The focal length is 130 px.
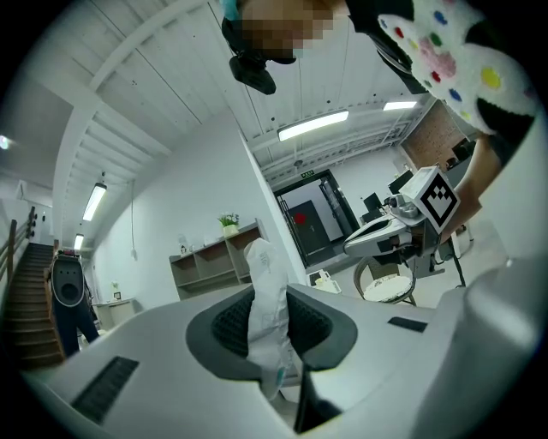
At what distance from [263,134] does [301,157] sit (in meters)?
1.186

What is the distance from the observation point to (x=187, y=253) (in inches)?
37.58

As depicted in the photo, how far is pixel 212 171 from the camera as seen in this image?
116.3 centimetres

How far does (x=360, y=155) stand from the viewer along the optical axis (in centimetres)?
357.8

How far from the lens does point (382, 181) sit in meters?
3.311

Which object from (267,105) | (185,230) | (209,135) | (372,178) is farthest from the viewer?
(372,178)

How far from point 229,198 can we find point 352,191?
12.199 feet

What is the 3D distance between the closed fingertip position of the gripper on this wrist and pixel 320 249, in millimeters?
4331

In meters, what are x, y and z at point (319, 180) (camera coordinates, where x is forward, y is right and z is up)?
(4.282, 1.647, 1.401)

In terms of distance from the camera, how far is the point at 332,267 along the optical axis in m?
3.070

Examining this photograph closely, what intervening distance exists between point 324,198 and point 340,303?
15.204 ft

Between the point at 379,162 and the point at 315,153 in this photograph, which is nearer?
the point at 315,153

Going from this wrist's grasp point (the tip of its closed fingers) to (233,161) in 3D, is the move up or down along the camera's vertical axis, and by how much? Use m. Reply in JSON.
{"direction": "up", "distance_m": 0.612}

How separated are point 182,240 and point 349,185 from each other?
13.799ft

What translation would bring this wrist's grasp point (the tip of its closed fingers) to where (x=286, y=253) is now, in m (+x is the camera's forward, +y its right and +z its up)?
(0.808, 0.090, -0.188)

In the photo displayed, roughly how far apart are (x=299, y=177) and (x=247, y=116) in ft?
7.840

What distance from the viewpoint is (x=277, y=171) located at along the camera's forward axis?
3.343 metres

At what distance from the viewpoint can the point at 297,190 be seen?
14.695 ft

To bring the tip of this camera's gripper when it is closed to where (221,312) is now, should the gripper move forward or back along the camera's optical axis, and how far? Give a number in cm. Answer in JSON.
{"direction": "back", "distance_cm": 4.5}

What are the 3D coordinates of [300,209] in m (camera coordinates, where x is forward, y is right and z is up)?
(4.351, 0.961, 0.364)

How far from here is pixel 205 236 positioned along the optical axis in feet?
3.142

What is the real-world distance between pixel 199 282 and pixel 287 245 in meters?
0.840

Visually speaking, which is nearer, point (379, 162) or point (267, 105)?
point (267, 105)

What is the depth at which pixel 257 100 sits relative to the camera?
4.658 feet

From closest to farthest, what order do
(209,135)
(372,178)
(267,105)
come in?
(209,135)
(267,105)
(372,178)

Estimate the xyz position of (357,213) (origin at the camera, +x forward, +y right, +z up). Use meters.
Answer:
(3.345, 2.447, 0.183)
